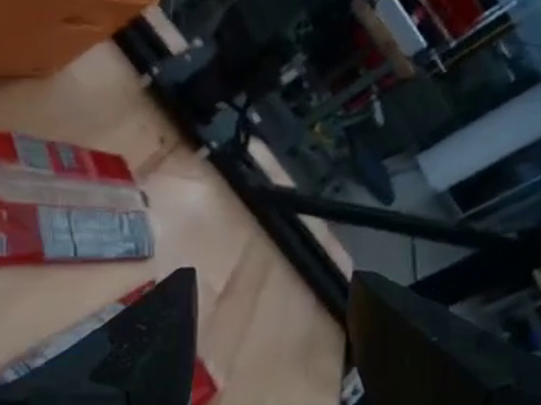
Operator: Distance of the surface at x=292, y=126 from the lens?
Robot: 350.6 centimetres.
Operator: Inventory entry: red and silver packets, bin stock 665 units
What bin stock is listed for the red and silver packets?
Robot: 665 units
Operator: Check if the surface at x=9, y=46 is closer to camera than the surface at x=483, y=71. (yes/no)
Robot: Yes.
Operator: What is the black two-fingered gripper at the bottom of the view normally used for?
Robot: It is used for grasping and holding objects.
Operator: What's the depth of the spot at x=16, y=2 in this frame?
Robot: 30.6 centimetres.
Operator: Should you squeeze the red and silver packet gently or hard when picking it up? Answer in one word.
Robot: Gently
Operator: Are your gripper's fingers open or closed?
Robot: The gripper's fingers are open, with a gap between them.
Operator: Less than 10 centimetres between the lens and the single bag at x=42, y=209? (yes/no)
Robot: No.
